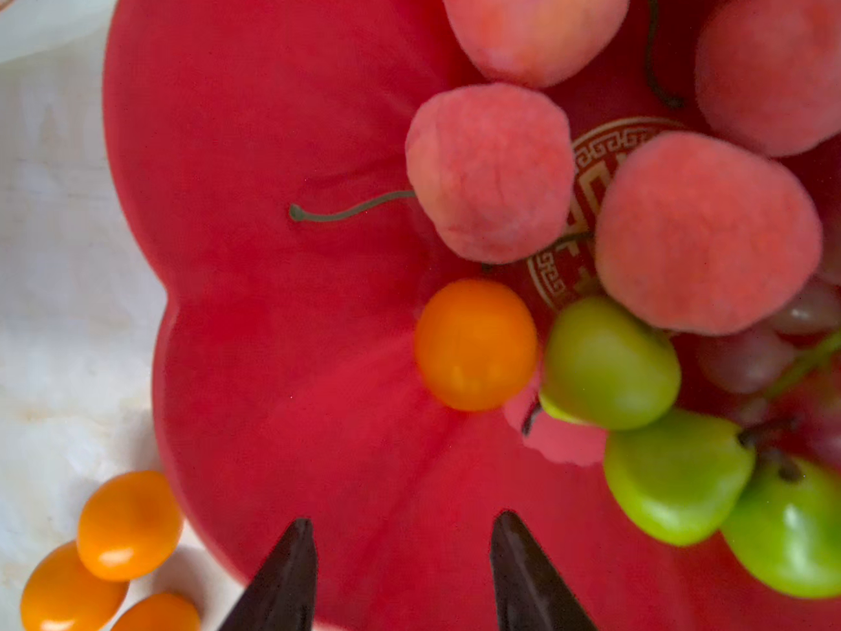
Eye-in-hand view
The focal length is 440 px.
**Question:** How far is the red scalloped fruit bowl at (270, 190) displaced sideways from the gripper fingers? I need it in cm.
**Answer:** left 3.4 cm

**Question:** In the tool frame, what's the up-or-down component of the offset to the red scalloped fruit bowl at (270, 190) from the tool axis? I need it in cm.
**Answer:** up 5.8 cm

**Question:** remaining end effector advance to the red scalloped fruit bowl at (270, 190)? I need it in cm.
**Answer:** 5.3 cm

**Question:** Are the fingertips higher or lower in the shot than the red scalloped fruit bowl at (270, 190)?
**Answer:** lower

